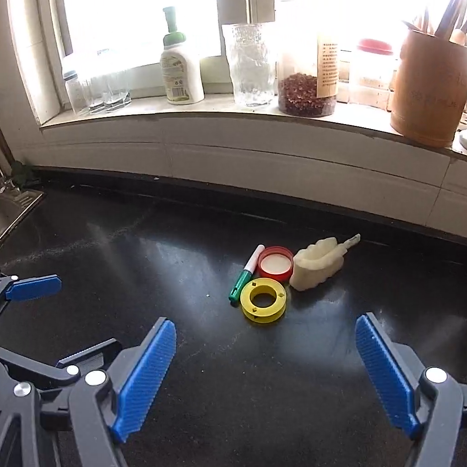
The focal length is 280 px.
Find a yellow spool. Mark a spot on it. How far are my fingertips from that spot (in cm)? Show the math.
Where the fingertips would meet: at (269, 325), depth ≈ 12.9 cm
Yellow spool: at (256, 314), depth ≈ 32.6 cm
Forward = object depth - fingertip depth = 32.6 - 12.9 = 19.7 cm
Right of the fingertips ≈ -1.3 cm
Down from the fingertips ≈ 4.2 cm
Distance = sqrt(forward^2 + right^2 + down^2) = sqrt(19.7^2 + (-1.3)^2 + 4.2^2) = 20.2 cm
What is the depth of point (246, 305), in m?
0.34
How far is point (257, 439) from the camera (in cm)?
24.2
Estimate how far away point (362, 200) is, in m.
0.40
